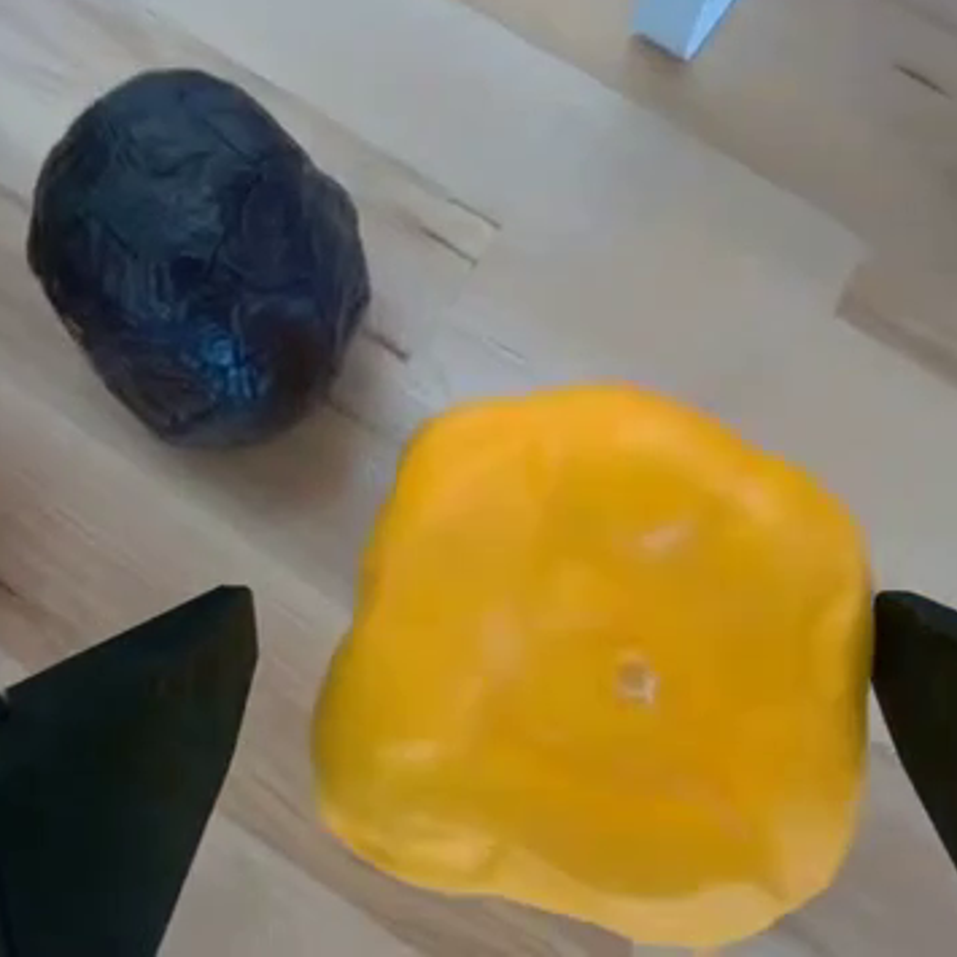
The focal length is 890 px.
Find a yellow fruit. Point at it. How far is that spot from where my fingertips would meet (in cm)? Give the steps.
Where the fingertips would meet: at (570, 628), depth ≈ 10.9 cm
Yellow fruit: at (605, 659), depth ≈ 10.0 cm
Forward = object depth - fingertip depth = 10.0 - 10.9 = -0.9 cm
Right of the fingertips ≈ 0.3 cm
Down from the fingertips ≈ 0.2 cm
Distance = √(forward² + right² + down²) = √((-0.9)² + 0.3² + 0.2²) = 1.0 cm
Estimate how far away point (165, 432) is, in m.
0.156
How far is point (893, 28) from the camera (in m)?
0.208
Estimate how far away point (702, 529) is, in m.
0.103
